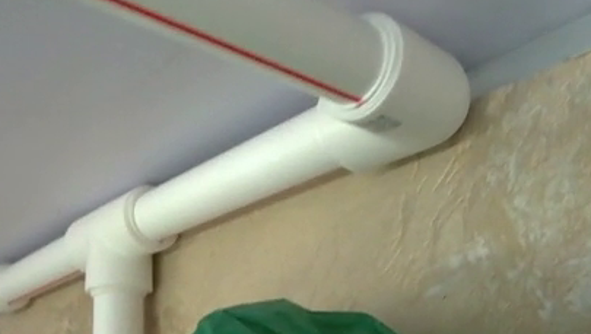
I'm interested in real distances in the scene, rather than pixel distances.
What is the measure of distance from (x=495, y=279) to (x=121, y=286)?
19.2cm

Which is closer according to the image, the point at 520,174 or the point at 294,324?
the point at 294,324

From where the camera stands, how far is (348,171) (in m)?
0.25

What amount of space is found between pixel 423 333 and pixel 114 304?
169 mm

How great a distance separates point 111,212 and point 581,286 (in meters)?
0.22

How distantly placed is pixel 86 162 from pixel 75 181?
2.5 centimetres

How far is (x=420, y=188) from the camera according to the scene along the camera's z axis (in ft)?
0.74

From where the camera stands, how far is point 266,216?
0.922ft

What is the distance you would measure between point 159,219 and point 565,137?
0.18 m

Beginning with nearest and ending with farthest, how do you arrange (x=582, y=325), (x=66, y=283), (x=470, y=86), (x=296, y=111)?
1. (x=582, y=325)
2. (x=470, y=86)
3. (x=296, y=111)
4. (x=66, y=283)

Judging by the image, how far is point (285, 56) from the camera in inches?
6.48

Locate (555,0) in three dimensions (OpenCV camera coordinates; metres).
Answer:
(0.077, -0.049, 0.193)

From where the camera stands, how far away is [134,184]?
0.32m

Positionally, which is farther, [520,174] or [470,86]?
[470,86]

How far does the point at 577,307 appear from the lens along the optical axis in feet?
0.58

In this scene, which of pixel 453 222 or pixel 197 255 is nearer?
pixel 453 222

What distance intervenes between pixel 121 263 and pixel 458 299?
18.0cm

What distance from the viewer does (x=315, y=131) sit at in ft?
0.76

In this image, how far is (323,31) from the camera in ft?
0.55

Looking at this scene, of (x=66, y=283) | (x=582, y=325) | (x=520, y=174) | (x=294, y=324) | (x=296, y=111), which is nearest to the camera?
(x=294, y=324)

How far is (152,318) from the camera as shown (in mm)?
329

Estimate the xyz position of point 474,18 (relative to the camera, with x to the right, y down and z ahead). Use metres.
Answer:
(0.056, -0.046, 0.201)

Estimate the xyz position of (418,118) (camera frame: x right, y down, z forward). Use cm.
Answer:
(3.8, -1.4, 19.7)
